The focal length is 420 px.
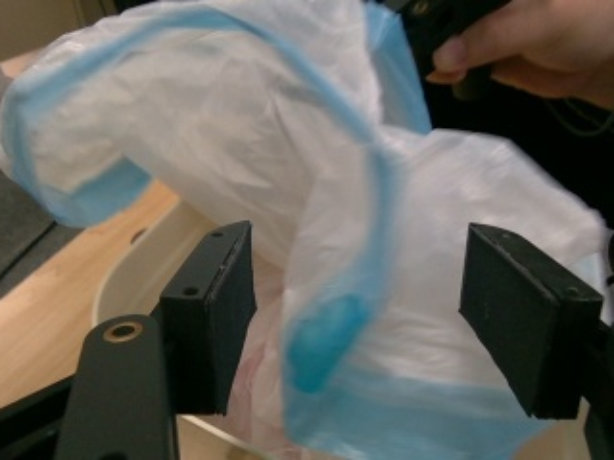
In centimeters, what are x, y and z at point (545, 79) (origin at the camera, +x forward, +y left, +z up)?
(22.2, -13.1, 8.3)

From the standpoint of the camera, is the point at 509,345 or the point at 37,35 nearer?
the point at 509,345

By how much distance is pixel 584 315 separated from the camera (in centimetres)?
6.9

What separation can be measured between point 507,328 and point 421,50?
0.165 meters

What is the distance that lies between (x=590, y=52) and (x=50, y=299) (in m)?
0.531

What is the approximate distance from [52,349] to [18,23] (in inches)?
62.88

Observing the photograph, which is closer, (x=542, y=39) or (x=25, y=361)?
(x=542, y=39)

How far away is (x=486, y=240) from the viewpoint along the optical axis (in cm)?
9.5

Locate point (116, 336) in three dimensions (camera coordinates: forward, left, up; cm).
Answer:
(7.1, 3.2, -1.8)

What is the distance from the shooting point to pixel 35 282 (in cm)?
48.6

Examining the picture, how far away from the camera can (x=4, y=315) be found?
0.455m

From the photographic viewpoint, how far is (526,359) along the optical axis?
0.261ft

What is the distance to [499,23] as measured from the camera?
18.0 cm

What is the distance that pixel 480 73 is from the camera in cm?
22.5

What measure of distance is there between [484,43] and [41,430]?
20.6 cm

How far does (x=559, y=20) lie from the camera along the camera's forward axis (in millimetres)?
179

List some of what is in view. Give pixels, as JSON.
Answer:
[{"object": "white bag", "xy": [453, 250]}]

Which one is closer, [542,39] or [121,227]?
[542,39]
